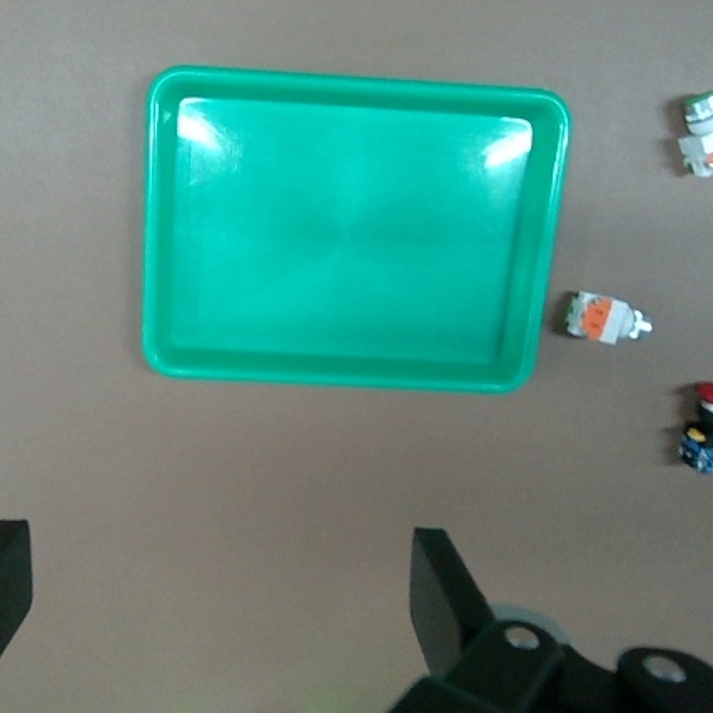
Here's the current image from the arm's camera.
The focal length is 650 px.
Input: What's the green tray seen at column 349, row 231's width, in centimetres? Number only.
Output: 33.7
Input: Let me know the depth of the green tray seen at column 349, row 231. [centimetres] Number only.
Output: 55.4
